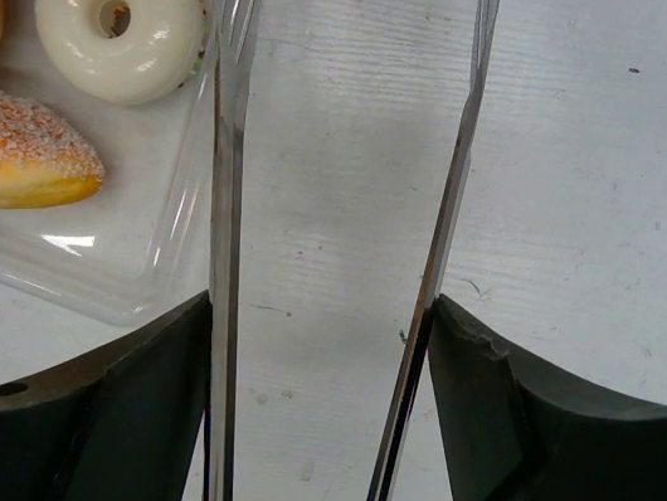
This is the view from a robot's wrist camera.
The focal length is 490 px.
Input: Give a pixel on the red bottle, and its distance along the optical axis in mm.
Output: red bottle not found
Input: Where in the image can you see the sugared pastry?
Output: (10,164)
